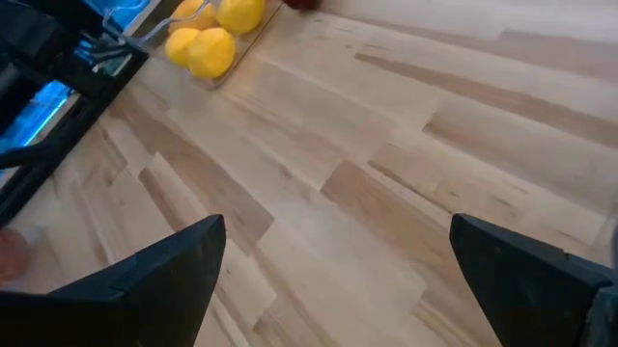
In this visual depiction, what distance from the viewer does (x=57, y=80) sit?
0.50 metres

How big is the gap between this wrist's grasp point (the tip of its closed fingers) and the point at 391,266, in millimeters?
136

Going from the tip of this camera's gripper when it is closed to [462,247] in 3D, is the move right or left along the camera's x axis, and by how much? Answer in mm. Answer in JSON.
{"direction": "right", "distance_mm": 37}

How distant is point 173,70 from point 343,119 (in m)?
0.34

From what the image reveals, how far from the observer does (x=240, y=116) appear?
37.5 cm

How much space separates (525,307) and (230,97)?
1.261 ft

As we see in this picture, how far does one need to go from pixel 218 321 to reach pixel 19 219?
1.601 ft

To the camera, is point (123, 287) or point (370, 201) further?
point (370, 201)

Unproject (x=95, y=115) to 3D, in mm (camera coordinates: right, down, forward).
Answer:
(-386, -103, 545)

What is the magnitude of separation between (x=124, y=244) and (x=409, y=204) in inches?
13.29

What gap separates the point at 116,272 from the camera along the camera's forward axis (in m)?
0.07

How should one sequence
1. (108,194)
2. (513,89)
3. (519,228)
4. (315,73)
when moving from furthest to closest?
(108,194) > (315,73) > (513,89) > (519,228)

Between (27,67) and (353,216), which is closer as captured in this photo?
(353,216)

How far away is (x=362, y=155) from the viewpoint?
10.90 inches

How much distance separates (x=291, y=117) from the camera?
0.34 metres

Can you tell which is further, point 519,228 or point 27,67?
point 27,67

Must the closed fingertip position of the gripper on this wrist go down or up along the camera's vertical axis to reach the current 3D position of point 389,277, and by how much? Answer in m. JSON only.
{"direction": "down", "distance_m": 0.056}

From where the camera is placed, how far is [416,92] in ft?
0.91

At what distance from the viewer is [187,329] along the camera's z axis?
3.21 inches

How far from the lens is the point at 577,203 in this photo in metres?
0.19

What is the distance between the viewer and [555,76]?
9.05 inches

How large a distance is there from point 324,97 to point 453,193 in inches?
6.40

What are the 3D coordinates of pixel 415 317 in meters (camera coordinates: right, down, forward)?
(0.067, 0.096, 0.207)

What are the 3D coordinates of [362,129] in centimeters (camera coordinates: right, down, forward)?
(4.4, -4.1, 28.8)

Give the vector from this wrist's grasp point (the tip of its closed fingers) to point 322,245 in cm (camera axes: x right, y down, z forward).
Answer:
(-0.5, 4.1, 14.9)

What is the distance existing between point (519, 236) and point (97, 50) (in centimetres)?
73.9

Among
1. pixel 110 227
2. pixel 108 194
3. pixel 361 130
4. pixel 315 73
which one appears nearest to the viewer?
pixel 361 130
